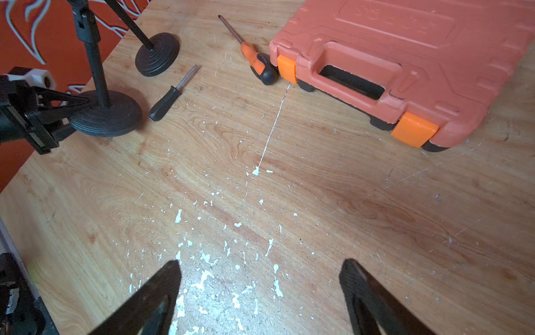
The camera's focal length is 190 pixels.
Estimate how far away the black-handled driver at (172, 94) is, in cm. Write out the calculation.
Physical size ≈ 14.2 cm
Endpoints: (151, 119), (198, 66)
Size in pixels = √((198 − 151)² + (119 − 66)²) = 71 px
Depth = focal length × physical size / size in pixels = 190 × 14.2 / 71 = 38.0 cm
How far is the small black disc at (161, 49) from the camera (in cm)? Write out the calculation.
Physical size ≈ 11.2 cm
Endpoints: (139, 71), (174, 38)
Size in pixels = √((174 − 139)² + (71 − 38)²) = 48 px
Depth = focal length × physical size / size in pixels = 190 × 11.2 / 48 = 44.3 cm
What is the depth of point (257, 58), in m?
0.319
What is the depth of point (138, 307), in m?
0.066
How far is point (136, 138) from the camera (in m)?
0.388
